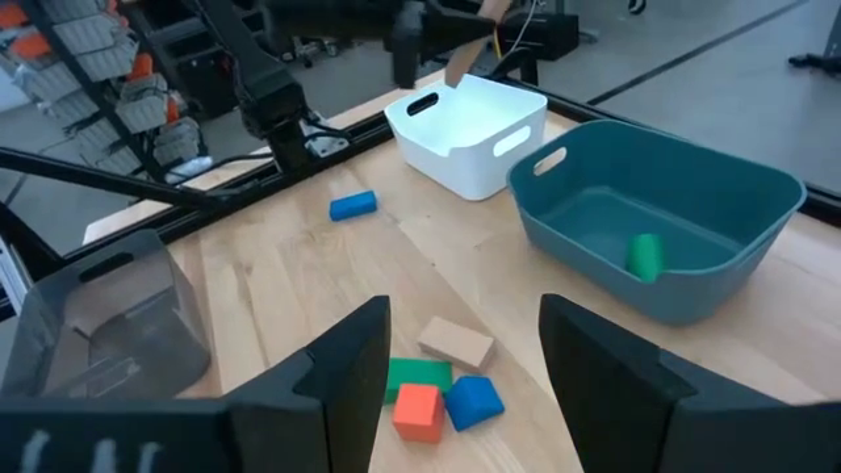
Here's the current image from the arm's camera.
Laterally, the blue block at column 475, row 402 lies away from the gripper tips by 2.7 centimeters to the right.
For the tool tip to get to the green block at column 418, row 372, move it 1.4 centimeters to the left, 16.6 centimeters down and 18.7 centimeters forward.
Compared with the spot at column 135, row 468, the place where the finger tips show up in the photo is higher.
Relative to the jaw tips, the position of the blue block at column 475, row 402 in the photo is lower.
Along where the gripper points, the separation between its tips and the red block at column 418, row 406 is 14.6 centimeters.
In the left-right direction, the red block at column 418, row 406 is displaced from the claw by 1.4 centimeters to the left.
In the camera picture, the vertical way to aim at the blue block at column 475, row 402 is down.
